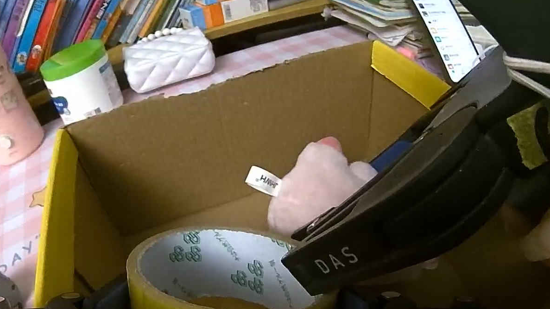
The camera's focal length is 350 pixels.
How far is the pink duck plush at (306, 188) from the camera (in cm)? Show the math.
True size ≈ 5.7 cm
Edge pixels: (267, 221), (345, 157)
Apparent size = sqrt((345 - 267)^2 + (221 - 157)^2) = 101 px
Distance = focal length * true size / apparent size = 350 * 5.7 / 101 = 19.8 cm
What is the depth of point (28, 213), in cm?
32.9
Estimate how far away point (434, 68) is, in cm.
40.6
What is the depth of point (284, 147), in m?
0.266
